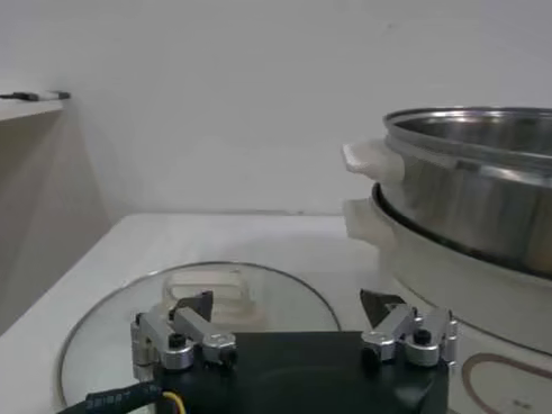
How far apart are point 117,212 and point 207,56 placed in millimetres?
338

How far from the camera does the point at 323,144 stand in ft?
2.147

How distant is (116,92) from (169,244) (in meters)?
0.281

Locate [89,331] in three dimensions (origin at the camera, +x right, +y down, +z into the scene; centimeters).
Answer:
(-20.2, 13.4, 39.1)

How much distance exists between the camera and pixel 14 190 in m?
0.697

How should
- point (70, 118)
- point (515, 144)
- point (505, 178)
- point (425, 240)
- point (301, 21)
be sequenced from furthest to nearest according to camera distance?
point (70, 118) → point (301, 21) → point (515, 144) → point (425, 240) → point (505, 178)

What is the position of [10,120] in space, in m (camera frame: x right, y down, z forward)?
(-0.474, -0.153, 0.644)

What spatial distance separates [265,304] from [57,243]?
1.740 feet

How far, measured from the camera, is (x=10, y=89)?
0.629 meters

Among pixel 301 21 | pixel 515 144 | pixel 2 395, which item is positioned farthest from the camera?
pixel 301 21

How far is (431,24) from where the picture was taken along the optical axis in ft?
1.908

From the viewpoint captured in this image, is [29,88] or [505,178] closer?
[505,178]

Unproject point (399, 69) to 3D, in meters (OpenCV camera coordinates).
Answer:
(0.202, -0.224, 0.607)

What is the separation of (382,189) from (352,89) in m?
0.332

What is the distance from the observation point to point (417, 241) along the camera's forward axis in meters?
0.278

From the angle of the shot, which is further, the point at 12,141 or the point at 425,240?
the point at 12,141

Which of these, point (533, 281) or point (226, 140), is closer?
point (533, 281)

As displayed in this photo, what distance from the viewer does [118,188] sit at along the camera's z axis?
69.2 cm

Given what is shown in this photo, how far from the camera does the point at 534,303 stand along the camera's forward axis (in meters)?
0.234

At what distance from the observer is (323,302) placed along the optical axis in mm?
438

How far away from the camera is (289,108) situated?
63.3 centimetres

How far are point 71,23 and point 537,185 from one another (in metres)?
0.675

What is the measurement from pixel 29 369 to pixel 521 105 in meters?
0.777
